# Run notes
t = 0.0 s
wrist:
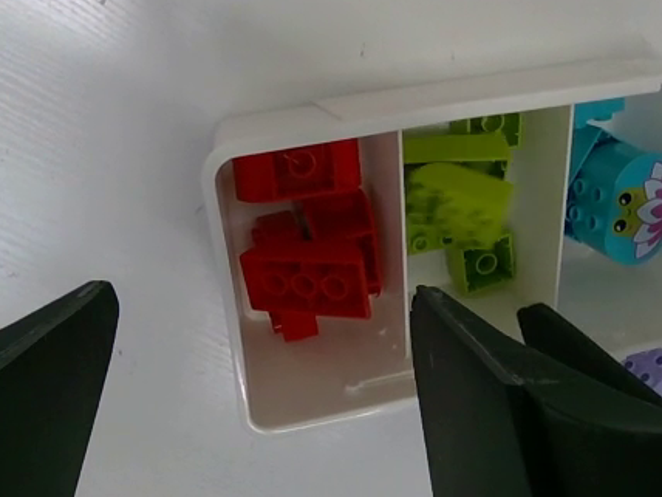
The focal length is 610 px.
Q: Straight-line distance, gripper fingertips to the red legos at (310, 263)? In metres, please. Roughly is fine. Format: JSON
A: {"result_m": 0.14}
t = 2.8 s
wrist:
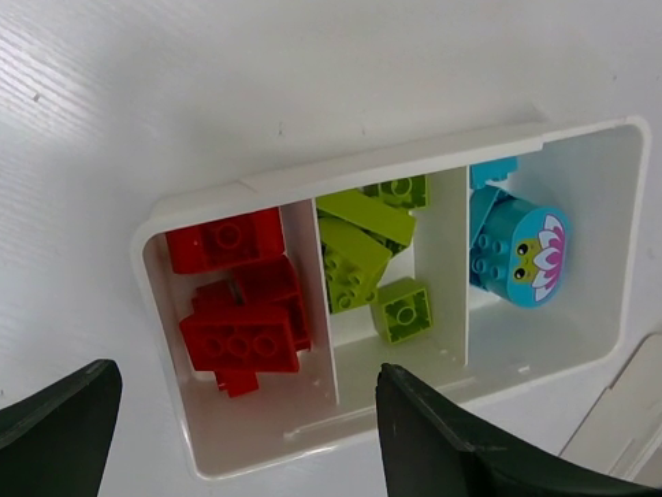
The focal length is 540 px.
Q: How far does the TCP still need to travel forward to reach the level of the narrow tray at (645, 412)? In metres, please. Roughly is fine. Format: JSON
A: {"result_m": 0.13}
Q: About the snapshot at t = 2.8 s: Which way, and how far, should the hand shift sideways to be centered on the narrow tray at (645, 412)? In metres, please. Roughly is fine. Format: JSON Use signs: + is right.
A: {"right_m": 0.31}
